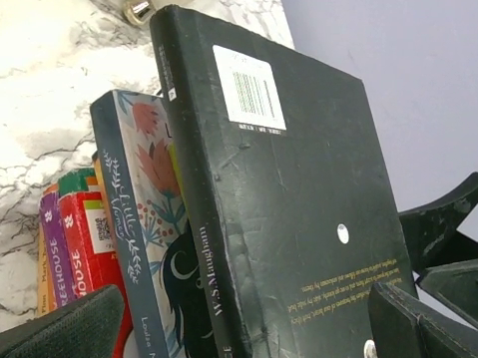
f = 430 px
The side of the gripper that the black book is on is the right.
